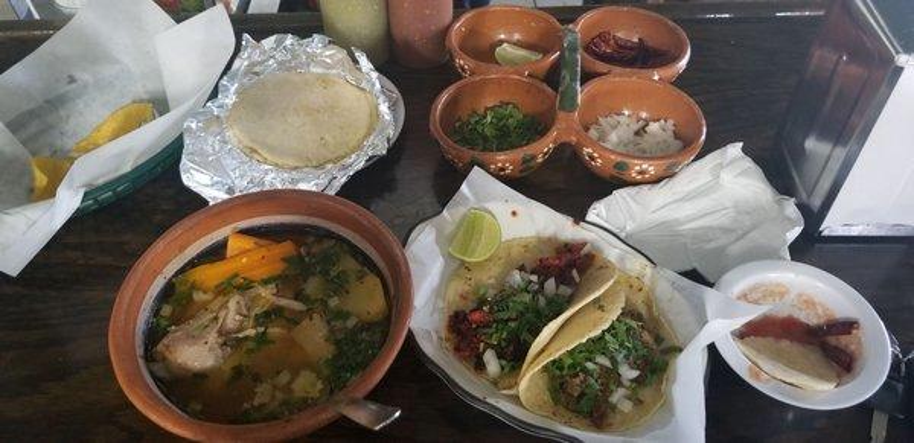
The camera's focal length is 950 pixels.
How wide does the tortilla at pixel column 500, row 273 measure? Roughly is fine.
about 4 in

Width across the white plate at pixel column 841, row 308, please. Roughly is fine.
about 4 in

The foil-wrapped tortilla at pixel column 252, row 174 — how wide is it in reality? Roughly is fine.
about 6 in

